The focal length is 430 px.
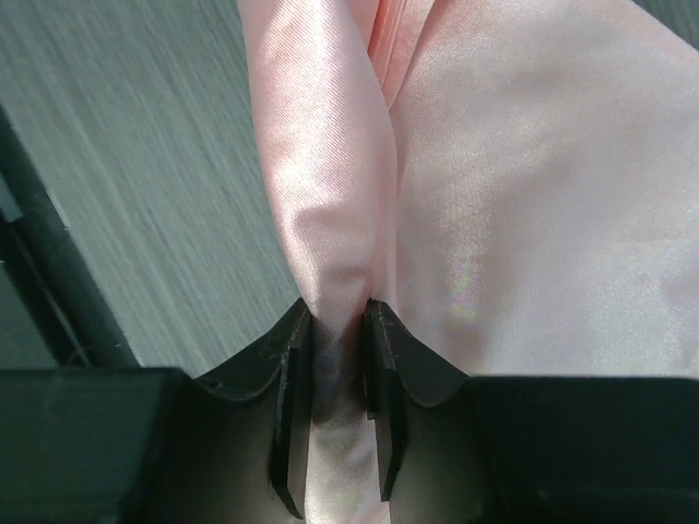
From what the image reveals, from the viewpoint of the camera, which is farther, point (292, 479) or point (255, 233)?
point (255, 233)

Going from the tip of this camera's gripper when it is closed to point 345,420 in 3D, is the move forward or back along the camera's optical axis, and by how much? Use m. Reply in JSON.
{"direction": "back", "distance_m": 0.021}

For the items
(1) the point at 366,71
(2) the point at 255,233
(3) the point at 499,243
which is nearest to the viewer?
(1) the point at 366,71

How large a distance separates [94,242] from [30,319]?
5.5 centimetres

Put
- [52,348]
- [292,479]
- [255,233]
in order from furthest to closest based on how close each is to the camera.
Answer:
[52,348], [255,233], [292,479]

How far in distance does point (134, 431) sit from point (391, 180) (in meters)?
0.112

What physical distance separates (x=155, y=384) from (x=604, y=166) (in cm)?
13.8

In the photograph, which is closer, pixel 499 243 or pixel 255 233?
pixel 499 243

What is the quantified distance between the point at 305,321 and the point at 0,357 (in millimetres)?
176

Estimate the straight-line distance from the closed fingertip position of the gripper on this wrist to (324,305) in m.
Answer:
0.030

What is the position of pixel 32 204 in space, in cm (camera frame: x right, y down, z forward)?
(-15.0, -2.7, 19.9)

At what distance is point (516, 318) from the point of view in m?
0.141

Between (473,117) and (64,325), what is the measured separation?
20.3cm

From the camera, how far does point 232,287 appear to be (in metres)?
0.166

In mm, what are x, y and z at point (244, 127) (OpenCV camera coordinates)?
(-38, -48, 152)

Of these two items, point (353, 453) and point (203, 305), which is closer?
point (353, 453)

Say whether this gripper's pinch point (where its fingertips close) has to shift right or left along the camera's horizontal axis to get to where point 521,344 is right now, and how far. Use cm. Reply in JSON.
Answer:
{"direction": "right", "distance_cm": 6.0}

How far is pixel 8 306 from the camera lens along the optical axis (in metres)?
0.194

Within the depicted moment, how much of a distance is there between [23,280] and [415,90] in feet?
0.636

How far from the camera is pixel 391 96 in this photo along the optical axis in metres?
0.134

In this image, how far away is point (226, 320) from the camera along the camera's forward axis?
6.67 inches

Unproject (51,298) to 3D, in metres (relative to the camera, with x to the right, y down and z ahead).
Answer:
(-0.143, 0.018, 0.203)

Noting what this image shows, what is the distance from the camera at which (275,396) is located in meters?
0.069

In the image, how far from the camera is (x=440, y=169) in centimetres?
13.7

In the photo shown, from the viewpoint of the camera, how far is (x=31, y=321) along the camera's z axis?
193mm

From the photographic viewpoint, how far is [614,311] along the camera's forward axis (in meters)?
0.136

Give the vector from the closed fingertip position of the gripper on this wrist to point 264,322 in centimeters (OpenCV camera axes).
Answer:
(-3.1, 0.6, 1.6)
